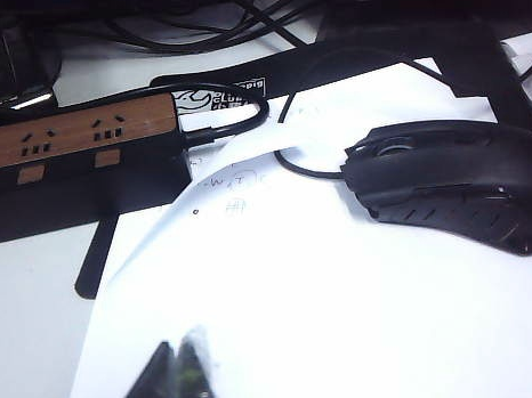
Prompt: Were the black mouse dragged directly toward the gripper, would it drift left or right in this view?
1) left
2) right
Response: 1

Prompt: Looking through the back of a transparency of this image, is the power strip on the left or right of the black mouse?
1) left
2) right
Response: 2

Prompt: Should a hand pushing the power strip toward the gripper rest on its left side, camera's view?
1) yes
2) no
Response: 1

